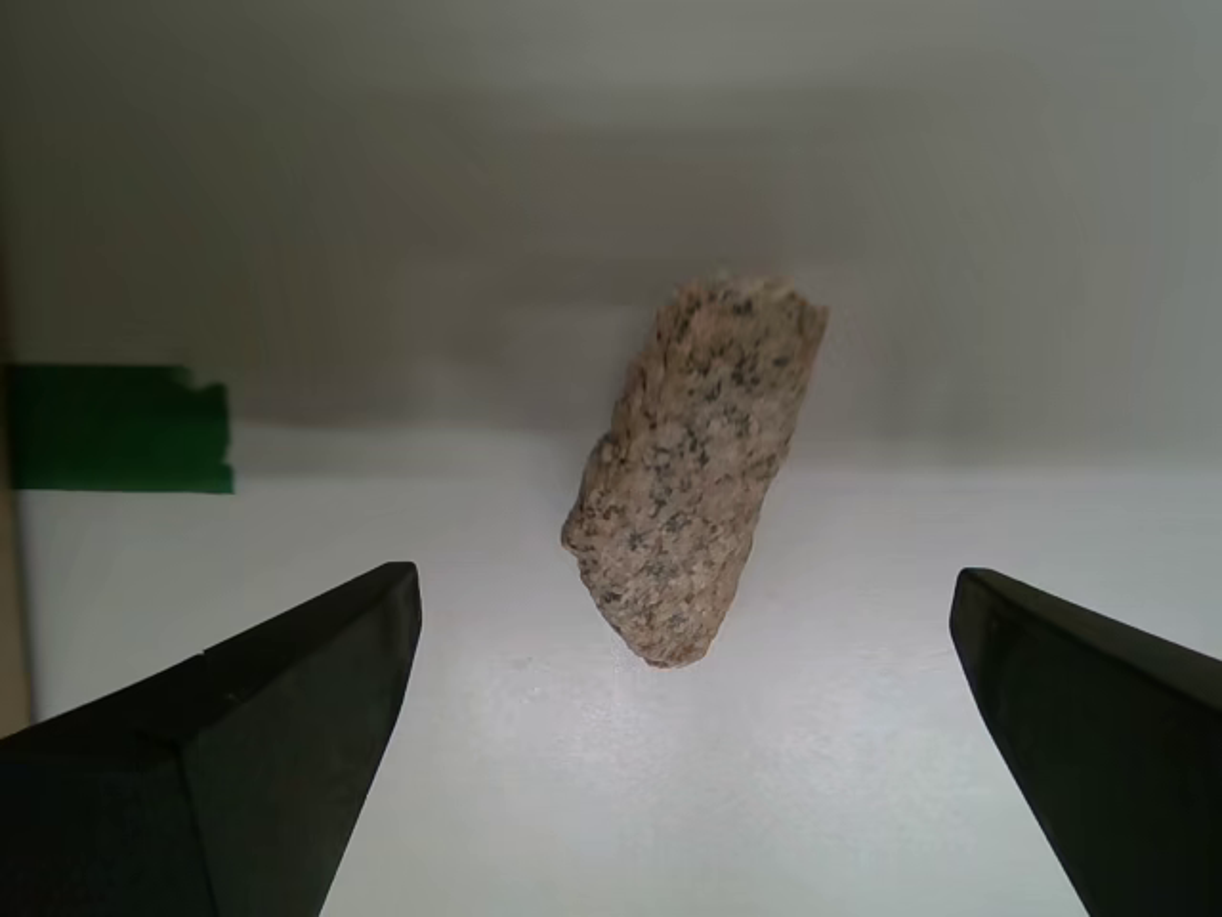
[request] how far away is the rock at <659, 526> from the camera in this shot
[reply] It's roughly 0.110m from the lens.
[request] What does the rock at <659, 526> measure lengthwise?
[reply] Approximately 0.057m.
